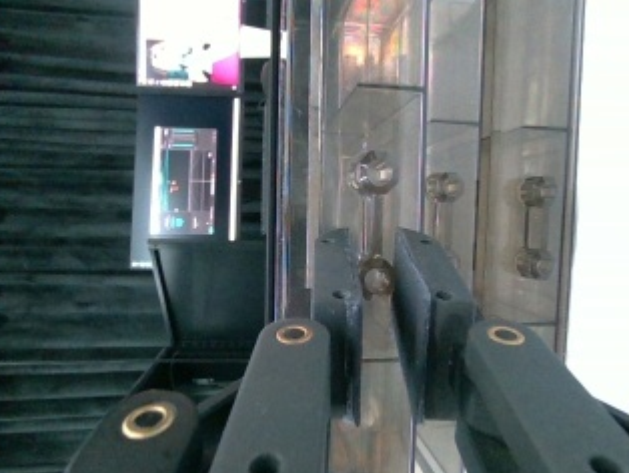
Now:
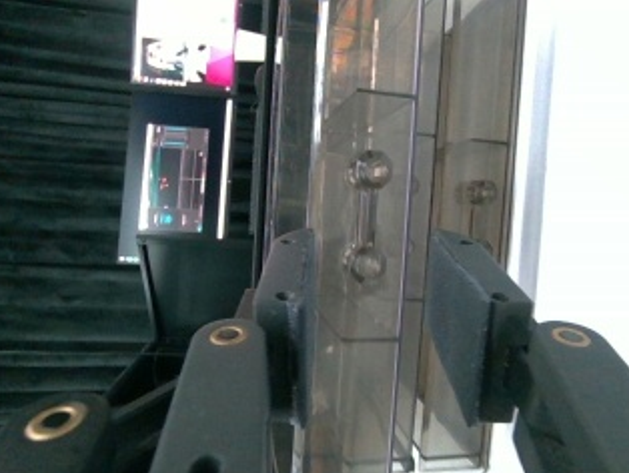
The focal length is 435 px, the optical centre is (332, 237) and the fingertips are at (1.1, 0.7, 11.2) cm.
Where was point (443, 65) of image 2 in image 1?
[486, 39]
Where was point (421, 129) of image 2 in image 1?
[459, 117]
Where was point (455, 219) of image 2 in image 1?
[507, 224]
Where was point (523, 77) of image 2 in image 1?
[584, 47]
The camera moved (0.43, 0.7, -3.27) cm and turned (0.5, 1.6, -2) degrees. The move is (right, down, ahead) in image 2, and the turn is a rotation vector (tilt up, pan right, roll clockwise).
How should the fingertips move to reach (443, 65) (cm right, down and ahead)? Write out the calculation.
Same point in image 1: (486, 39)
Lens distortion: small
With the camera's turn undone = (486, 39) rotated by (-0.5, -1.6, 2) degrees = (479, 51)
Shift in x = 479 - 443 = 36 px
Pixels from centre = 479 - 332 = 147 px
Depth = (focal length * move right - pixels from centre * move ahead) / shift = (435 * 0.43 - 147 * (-3.27)) / 36 = (187.05 - (-480.69)) / 36 = 667.74 / 36 = 18.5 cm
Right of the camera = (x - centre x) * depth / focal length = (443 - 332) * 18.5 / 435 = 4.7 cm
Down from the camera = (y - centre y) * depth / focal length = (65 - 237) * 18.5 / 435 = -7.3 cm
Offset = (right, down, depth) - fingertips = (4.7, -7.3, 18.5) - (1.1, 0.7, 11.2) = (3.6, -8.0, 7.3) cm
Would closing now pinch that exact spot? no
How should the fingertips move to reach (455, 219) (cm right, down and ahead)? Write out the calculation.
Same point in image 1: (507, 224)
Lens distortion: small
With the camera's turn undone = (507, 224) rotated by (-0.5, -1.6, 2) degrees = (493, 234)
Shift in x = 493 - 455 = 38 px
Pixels from centre = 493 - 332 = 161 px
Depth = (focal length * move right - pixels from centre * move ahead) / shift = (435 * 0.43 - 161 * (-3.27)) / 38 = (187.05 - (-526.47)) / 38 = 713.52 / 38 = 18.8 cm
Right of the camera = (x - centre x) * depth / focal length = (455 - 332) * 18.8 / 435 = 5.3 cm
Down from the camera = (y - centre y) * depth / focal length = (219 - 237) * 18.8 / 435 = -0.8 cm
Offset = (right, down, depth) - fingertips = (5.3, -0.8, 18.8) - (1.1, 0.7, 11.2) = (4.2, -1.5, 7.6) cm
Would closing now pinch that exact spot? no
